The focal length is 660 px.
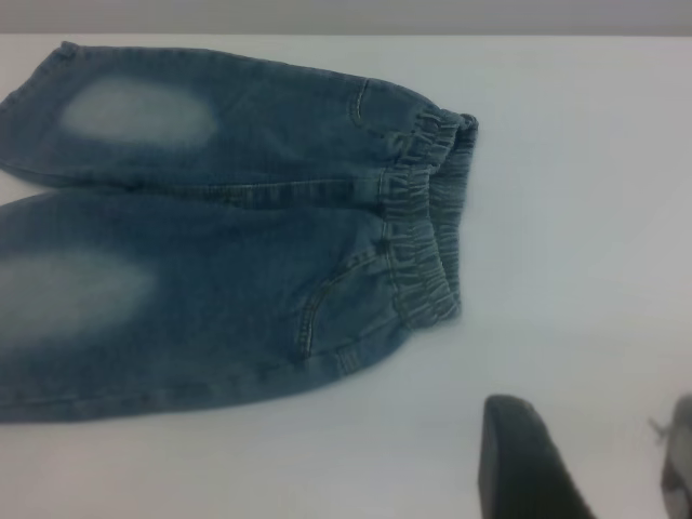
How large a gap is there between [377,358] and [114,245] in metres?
0.253

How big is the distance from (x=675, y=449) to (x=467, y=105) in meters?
0.359

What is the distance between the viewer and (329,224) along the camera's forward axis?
548 millimetres

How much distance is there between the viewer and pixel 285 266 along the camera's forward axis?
53.4 cm

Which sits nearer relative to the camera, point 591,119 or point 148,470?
point 148,470

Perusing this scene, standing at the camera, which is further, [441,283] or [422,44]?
[422,44]

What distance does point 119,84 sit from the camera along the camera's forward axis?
2.331 feet

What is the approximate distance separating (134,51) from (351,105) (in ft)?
0.901

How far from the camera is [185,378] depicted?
48.4 centimetres

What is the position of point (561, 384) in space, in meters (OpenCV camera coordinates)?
(0.152, 0.081, 0.455)

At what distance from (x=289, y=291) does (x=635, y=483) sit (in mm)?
273

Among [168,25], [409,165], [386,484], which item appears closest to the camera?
[386,484]

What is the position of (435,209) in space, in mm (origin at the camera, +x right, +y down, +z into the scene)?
(80, -48, 552)

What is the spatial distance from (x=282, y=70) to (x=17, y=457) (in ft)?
1.425

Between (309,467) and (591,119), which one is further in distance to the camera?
(591,119)

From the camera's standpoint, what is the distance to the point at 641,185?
1.815ft

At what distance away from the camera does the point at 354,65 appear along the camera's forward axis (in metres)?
0.694

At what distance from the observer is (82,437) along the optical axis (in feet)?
1.546

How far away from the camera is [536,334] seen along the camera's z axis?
0.480 meters

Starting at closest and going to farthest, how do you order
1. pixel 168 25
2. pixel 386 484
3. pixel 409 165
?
pixel 386 484
pixel 409 165
pixel 168 25

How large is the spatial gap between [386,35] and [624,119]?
282mm

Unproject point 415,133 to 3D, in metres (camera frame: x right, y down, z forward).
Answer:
(0.068, -0.121, 0.597)

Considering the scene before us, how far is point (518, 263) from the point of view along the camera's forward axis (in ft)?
1.703
